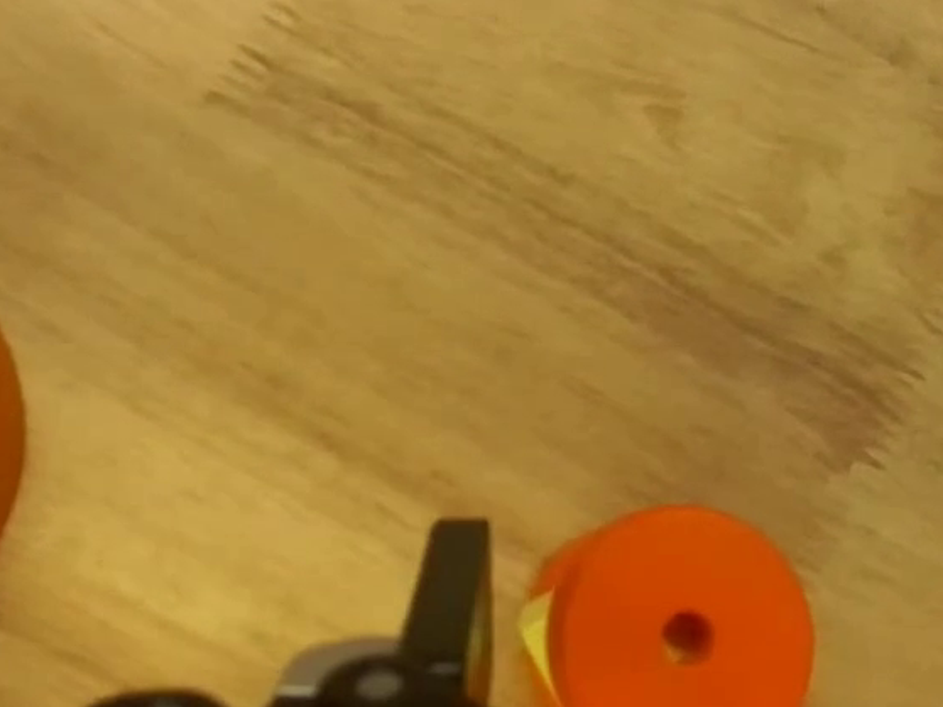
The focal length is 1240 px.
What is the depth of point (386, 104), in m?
0.22
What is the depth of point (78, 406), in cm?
20.0
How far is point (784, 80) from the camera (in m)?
0.23
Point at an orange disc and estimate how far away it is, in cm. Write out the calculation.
Position in the image: (678, 624)
Edge pixels: (553, 675), (807, 611)
Apparent size = √((807 - 553)² + (675 - 611)²) = 262 px
Physical size ≈ 3.6 cm
Depth = focal length · physical size / apparent size = 1240 · 3.6 / 262 = 17.0 cm
